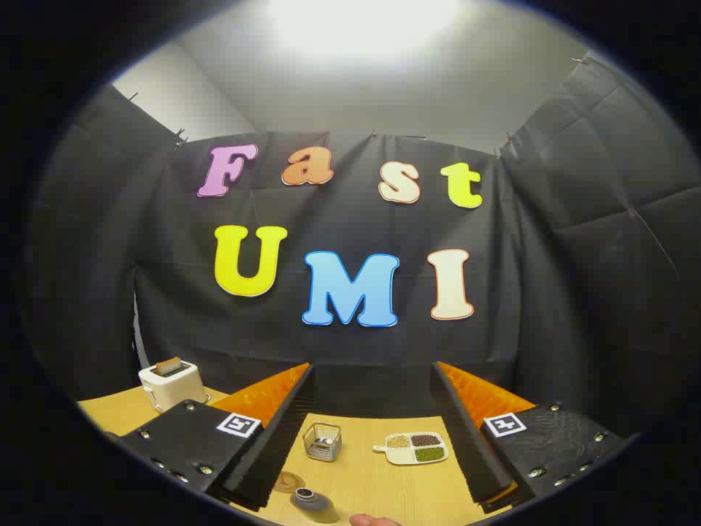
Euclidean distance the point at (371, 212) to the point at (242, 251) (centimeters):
53.0
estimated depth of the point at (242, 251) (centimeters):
88.1
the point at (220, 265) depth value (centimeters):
87.2
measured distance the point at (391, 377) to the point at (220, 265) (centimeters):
81.6
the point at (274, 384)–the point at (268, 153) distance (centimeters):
117.1
